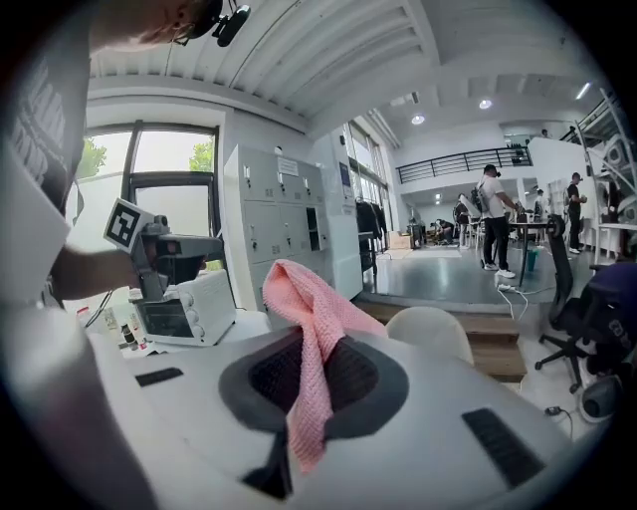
point (236, 272) camera range (meters) = 1.19
d(point (434, 255), point (236, 272)) (meters) = 4.02
depth order point (354, 150) vs point (405, 277) - farther = point (354, 150)
